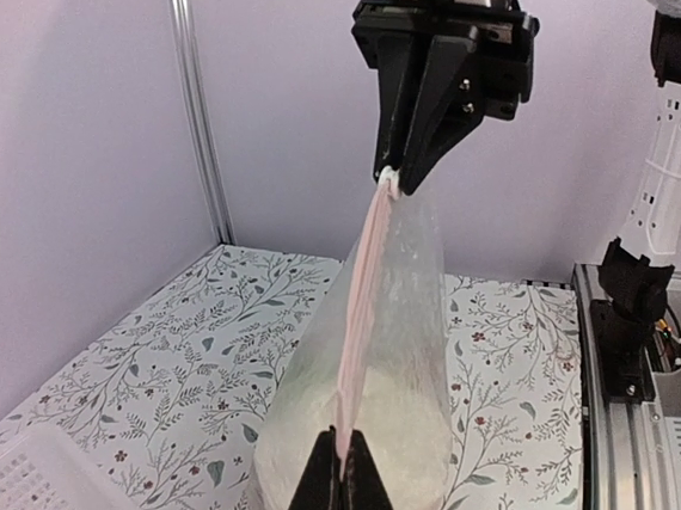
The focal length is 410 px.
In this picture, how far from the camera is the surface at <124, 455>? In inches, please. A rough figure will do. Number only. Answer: 15
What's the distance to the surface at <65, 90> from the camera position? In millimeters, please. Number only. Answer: 497
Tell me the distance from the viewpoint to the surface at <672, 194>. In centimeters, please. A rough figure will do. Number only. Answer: 32
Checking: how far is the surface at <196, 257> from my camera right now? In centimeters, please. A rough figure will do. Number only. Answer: 84
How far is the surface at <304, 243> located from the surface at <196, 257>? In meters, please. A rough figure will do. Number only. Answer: 0.24
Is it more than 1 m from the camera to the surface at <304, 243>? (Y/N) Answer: N
